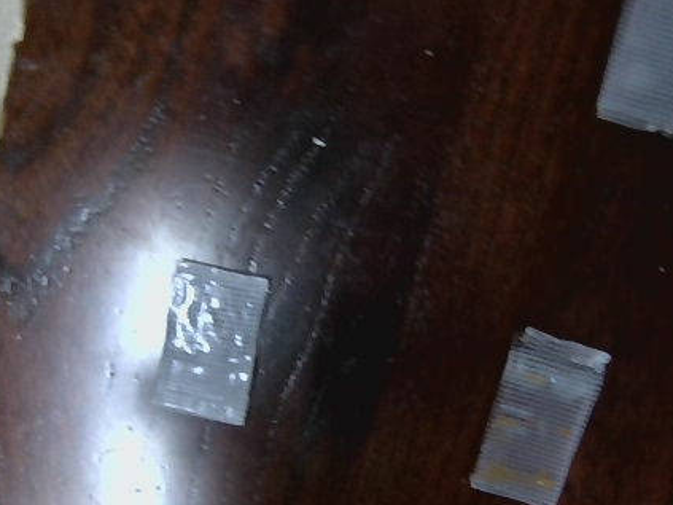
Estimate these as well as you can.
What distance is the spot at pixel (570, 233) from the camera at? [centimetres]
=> 24.5 cm
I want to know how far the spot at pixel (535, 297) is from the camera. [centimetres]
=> 24.7 cm
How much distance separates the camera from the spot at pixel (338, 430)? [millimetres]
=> 252 mm
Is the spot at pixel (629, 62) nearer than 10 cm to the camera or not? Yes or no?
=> No
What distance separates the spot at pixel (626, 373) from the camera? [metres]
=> 0.249 m
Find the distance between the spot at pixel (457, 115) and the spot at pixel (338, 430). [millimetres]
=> 114 mm
